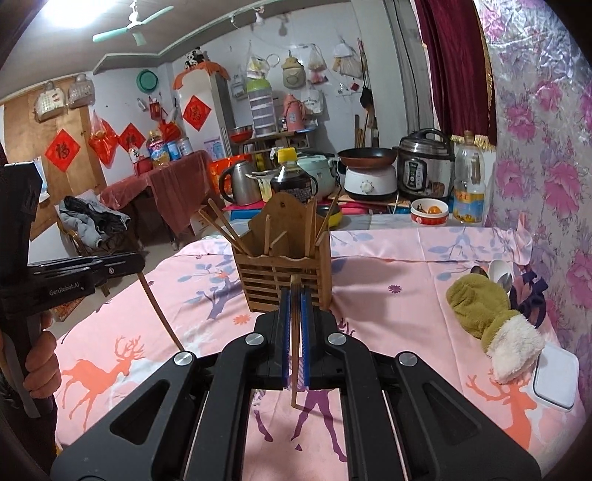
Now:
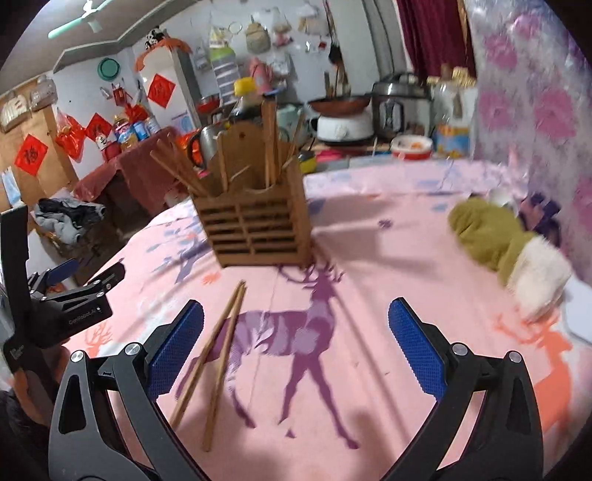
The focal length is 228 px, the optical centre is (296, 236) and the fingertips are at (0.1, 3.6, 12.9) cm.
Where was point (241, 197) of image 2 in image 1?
[278, 262]
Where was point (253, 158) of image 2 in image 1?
[290, 226]
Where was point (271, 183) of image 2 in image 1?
[306, 255]
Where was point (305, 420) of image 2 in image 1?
[311, 439]
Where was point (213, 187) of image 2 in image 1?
[252, 245]
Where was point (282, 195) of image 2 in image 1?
[313, 265]
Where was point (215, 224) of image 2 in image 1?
[251, 278]
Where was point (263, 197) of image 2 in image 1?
[297, 264]
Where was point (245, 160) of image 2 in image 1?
[283, 227]
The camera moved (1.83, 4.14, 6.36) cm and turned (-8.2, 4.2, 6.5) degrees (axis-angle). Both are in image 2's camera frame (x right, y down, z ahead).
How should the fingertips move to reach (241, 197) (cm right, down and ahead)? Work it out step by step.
Same point in image 1: (278, 262)
Lens distortion: small
With the camera's turn undone = (278, 262) rotated by (8.2, -4.2, -6.5) degrees = (262, 232)
Parallax in y = 232 − 197 = 35 px
Pixels from centre = 232 − 236 = -4 px
Depth = (focal length × move down − pixels from centre × move ahead) / parallax = (228 × 4.14 − (-4) × 6.36) / 35 = (943.92 − (-25.44)) / 35 = 969.36 / 35 = 27.7 cm
Right of the camera ≈ -6.9 cm
Down from the camera ≈ -4.9 cm
From the fingertips = (right, down, depth) − fingertips = (-6.9, -4.9, 27.7) − (0.1, 3.6, 12.9) = (-7.0, -8.5, 14.8) cm
If I closed now, would that point be between the fingertips? no
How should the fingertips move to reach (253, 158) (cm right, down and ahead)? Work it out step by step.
Same point in image 1: (290, 226)
Lens distortion: too large to triangulate
Estimated depth ≈ 29.9 cm
Right of the camera ≈ -6.0 cm
Down from the camera ≈ -10.9 cm
From the fingertips = (right, down, depth) − fingertips = (-6.0, -10.9, 29.9) − (0.1, 3.6, 12.9) = (-6.1, -14.5, 17.0) cm
If I closed now, would that point be between the fingertips? no
